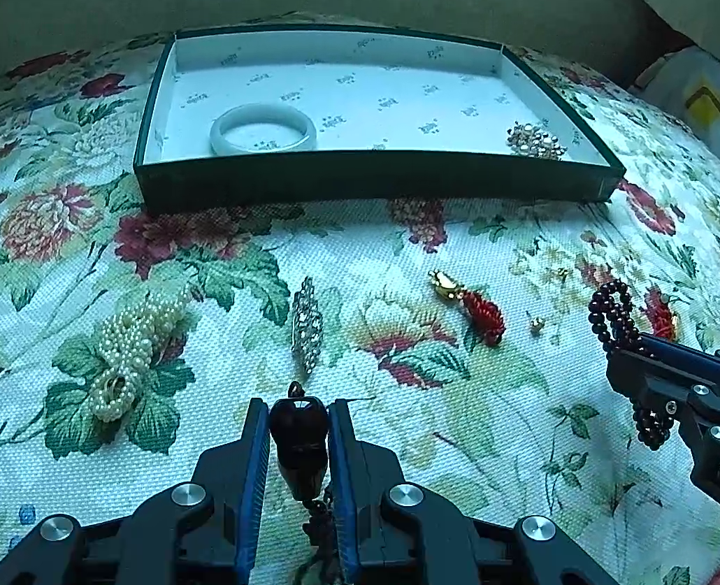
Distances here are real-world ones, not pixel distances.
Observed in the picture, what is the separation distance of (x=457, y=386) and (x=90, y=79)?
17.57 inches

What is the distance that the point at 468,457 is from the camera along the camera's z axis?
0.548ft

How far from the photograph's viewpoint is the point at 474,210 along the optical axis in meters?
0.26

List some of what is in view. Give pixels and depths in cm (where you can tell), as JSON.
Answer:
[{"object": "dark pendant", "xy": [296, 443], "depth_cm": 10.9}, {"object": "small gold stud", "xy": [534, 322], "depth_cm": 21.2}, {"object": "crystal brooch", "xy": [307, 328], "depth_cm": 18.0}, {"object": "green jewelry box", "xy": [369, 182], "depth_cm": 23.8}, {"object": "pearl bracelet", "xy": [136, 345]}, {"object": "pearl brooch", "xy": [534, 140], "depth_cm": 30.2}]

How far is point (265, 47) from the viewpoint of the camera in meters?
0.34

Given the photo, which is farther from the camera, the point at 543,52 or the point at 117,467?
the point at 543,52

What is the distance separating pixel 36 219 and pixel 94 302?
0.09 m

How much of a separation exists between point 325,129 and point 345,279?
0.13 metres

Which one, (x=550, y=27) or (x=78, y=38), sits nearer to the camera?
(x=78, y=38)

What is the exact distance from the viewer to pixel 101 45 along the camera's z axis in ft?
1.33

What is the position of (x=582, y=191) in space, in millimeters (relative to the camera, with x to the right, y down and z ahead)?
(166, -74, 282)

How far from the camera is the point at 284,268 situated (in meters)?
0.21

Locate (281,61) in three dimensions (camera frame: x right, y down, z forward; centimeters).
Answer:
(-6.5, -21.2, 34.9)

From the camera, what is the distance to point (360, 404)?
0.572 ft

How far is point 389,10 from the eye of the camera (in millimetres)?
542

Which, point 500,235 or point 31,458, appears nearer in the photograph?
point 31,458

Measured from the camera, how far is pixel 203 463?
0.09 meters

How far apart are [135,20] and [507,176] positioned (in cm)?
50.1
